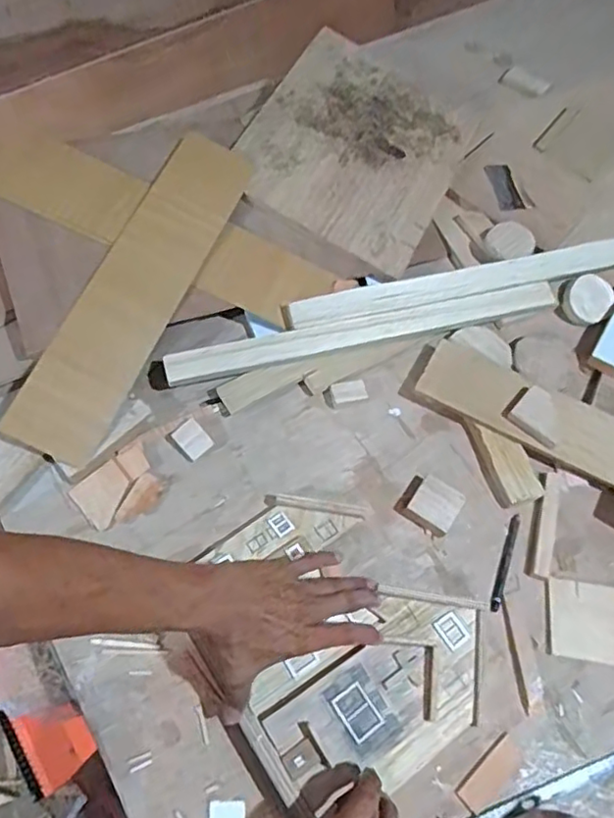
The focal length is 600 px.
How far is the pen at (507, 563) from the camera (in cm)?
64.3
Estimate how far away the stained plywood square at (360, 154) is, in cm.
82.9
